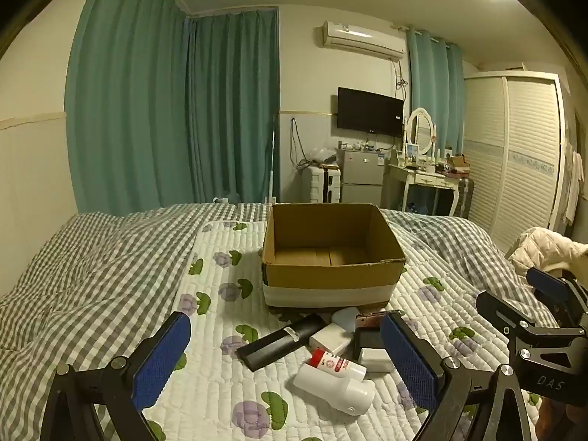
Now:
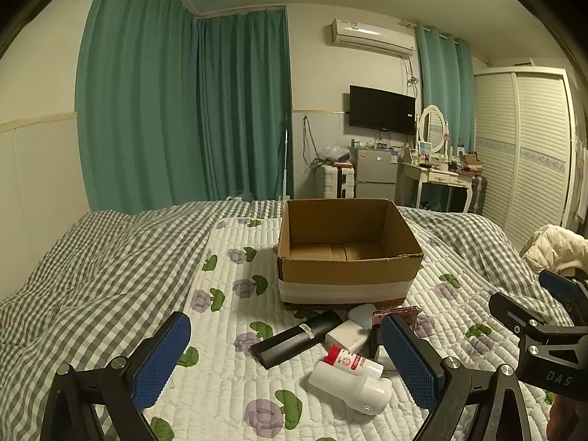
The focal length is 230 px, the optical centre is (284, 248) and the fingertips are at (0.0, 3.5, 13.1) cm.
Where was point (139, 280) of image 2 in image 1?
[127, 285]
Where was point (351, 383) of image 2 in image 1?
[335, 385]
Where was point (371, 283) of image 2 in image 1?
[355, 287]
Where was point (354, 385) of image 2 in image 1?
[338, 387]
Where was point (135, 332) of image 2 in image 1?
[124, 337]
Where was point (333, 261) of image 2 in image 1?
[317, 266]
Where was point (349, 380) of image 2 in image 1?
[333, 382]
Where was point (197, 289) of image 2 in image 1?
[184, 293]
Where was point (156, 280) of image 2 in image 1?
[144, 284]
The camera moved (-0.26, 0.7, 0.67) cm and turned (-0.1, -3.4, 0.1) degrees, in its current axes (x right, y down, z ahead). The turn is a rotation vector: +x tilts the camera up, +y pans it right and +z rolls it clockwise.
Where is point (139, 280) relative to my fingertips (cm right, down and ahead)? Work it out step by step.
In image 1: (127, 285)
Lens distortion: too large to triangulate
Estimated depth ≈ 28.8 cm
Right of the camera ≈ -21.4 cm
Down from the camera ≈ 4.7 cm
From the fingertips = (right, down, depth) - fingertips = (-21.4, 4.7, 28.8) - (0.0, 3.5, 13.1) = (-21.4, 1.2, 15.7) cm
Would closing now pinch that exact spot? no
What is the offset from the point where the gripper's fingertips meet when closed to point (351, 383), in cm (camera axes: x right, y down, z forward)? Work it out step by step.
In image 1: (335, 385)
Lens distortion: too large to triangulate
Estimated depth ≈ 21.4 cm
Right of the camera ≈ 7.3 cm
Down from the camera ≈ 14.9 cm
From the fingertips = (right, down, depth) - fingertips = (7.3, 14.9, 21.4) - (0.0, 3.5, 13.1) = (7.3, 11.4, 8.3) cm
Would closing now pinch that exact spot? no
